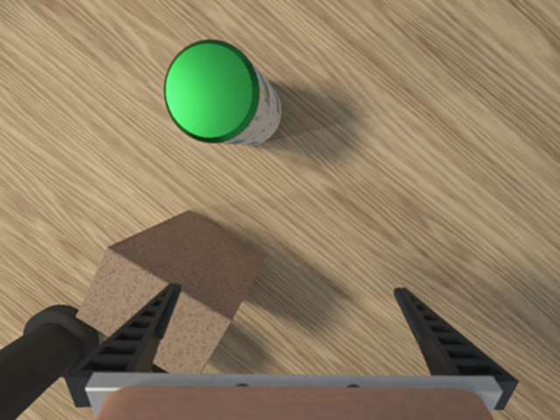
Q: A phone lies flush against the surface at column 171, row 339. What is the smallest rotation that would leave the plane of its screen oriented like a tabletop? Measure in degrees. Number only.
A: 0
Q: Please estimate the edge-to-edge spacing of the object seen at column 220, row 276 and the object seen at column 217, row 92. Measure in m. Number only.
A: 0.091
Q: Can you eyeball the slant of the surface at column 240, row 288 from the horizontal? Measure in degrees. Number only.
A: 90
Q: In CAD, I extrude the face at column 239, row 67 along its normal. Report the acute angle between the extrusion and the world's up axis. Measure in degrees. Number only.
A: 1
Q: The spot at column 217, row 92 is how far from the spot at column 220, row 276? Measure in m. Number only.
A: 0.142
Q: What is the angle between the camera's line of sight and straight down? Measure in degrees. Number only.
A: 13
